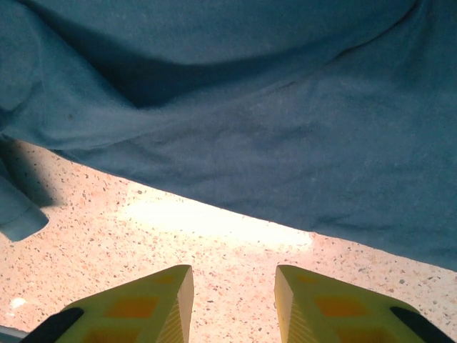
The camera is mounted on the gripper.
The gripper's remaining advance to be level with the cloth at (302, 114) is 105mm.
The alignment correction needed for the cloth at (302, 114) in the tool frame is 44mm to the right and 28mm up.
